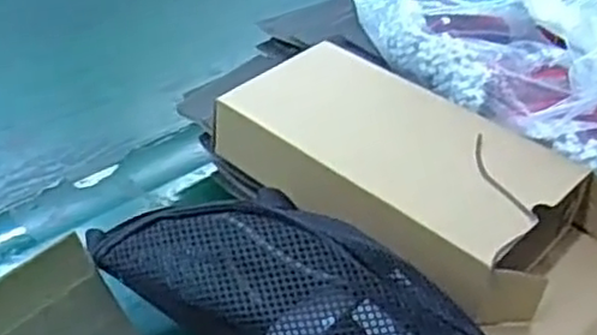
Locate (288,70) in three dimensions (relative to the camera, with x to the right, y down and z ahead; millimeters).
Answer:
(-8, -74, 588)

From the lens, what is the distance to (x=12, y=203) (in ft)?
1.92

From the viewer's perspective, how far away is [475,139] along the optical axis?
0.54 metres

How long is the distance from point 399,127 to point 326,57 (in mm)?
89

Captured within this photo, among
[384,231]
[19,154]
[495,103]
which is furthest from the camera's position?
[19,154]

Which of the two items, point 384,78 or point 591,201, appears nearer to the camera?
point 591,201

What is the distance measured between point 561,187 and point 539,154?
0.096 ft

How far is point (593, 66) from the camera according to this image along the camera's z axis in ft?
1.69

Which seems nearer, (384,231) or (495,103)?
(384,231)

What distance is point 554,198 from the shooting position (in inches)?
19.78

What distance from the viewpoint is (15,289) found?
43.2cm

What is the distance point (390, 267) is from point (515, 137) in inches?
5.85

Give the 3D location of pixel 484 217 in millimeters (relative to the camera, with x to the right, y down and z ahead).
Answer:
(113, 31, 492)

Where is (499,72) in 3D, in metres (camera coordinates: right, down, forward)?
(0.139, -0.067, 0.553)

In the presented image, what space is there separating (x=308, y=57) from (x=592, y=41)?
19.9cm

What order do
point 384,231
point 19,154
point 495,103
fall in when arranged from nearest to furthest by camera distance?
point 384,231 < point 495,103 < point 19,154

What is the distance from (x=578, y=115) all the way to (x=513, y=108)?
4.2 cm

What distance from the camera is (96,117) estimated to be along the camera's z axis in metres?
0.71

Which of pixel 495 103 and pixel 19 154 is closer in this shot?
pixel 495 103

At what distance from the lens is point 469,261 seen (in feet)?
1.53

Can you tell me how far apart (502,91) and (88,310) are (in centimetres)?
31.6

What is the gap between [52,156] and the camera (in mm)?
645

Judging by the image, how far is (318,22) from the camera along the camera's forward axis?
0.71m
